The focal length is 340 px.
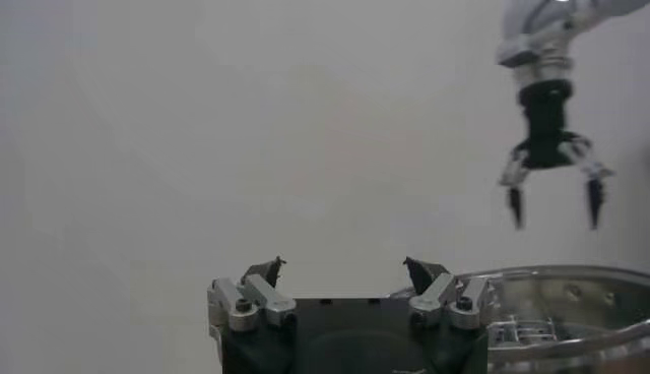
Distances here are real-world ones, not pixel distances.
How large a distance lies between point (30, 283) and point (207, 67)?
48.6cm

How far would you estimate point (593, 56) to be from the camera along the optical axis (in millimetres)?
917

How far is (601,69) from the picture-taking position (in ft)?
3.024

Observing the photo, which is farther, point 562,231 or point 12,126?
point 562,231

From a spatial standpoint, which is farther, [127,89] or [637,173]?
[637,173]

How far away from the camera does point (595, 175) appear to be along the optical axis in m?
0.394

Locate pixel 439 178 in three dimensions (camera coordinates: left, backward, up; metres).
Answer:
(-0.261, -0.765, 0.032)

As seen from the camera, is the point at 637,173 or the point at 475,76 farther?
the point at 637,173

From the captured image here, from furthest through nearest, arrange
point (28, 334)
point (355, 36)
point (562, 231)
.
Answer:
1. point (562, 231)
2. point (355, 36)
3. point (28, 334)

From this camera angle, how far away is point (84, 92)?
0.593 metres

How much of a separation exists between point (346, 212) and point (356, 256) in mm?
93

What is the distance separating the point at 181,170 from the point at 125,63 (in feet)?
0.715

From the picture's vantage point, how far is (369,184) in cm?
71.7

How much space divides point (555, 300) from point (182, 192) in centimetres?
61.3

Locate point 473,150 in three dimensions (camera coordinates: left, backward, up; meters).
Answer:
(-0.351, -0.789, 0.098)

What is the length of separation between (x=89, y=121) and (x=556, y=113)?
28.82 inches

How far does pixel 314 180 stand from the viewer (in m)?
0.687

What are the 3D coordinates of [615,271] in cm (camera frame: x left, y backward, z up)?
(-31.9, -36.4, -8.7)

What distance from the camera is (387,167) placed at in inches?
28.72

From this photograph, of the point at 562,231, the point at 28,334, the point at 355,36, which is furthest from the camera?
the point at 562,231

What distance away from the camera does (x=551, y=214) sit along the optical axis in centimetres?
83.2

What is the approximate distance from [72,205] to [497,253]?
2.870 feet

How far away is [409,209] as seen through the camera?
0.742 m
